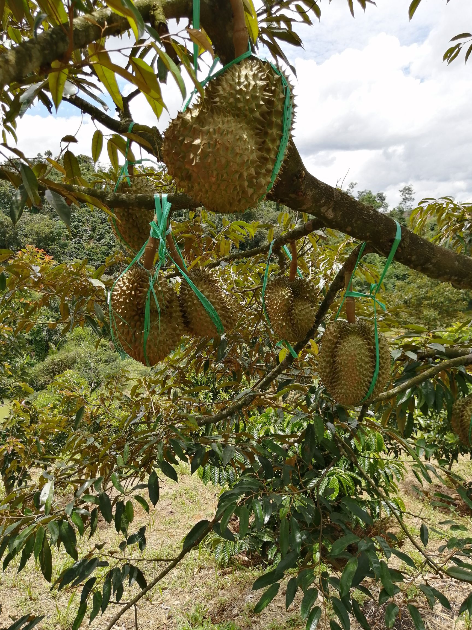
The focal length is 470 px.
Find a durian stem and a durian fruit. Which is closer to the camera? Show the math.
Durian stem: pixel (150, 251), depth ≈ 110.0 cm
Durian fruit: pixel (228, 139), depth ≈ 84.9 cm
Comparison: 84.9 < 110.0
Closer: durian fruit
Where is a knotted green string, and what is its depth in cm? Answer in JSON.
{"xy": [373, 299], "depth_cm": 121.1}
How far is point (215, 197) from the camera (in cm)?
88.3
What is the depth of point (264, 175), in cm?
88.8
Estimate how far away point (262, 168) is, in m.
0.885
